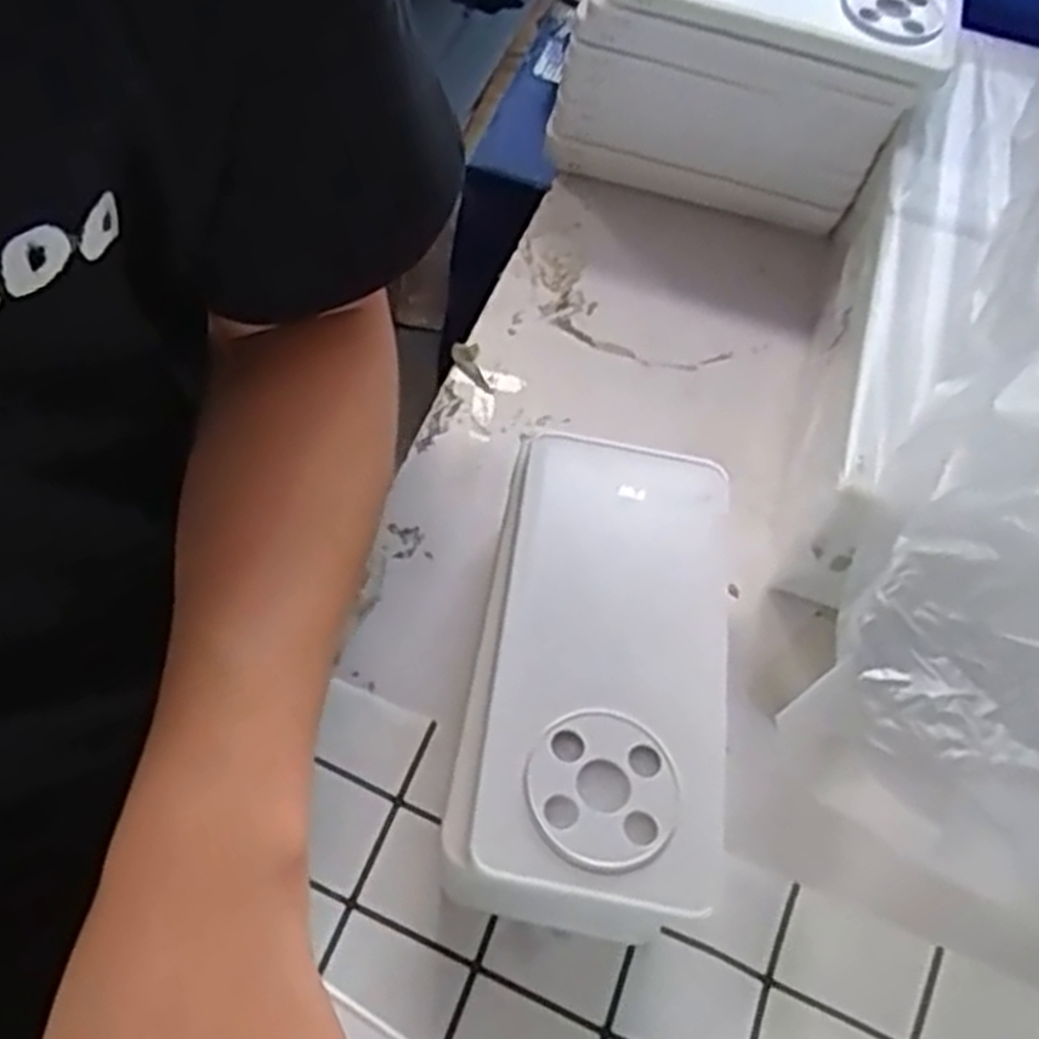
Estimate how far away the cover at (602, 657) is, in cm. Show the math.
Endpoints: (661, 450), (564, 931)
Actual size ≈ 17.0 cm
Size in the image = √((661 - 564)² + (931 - 450)²) = 491 px
Focal length ≈ 1010 px
Depth = focal length × actual size / size in the image = 1010 × 17.0 / 491 = 35.0 cm
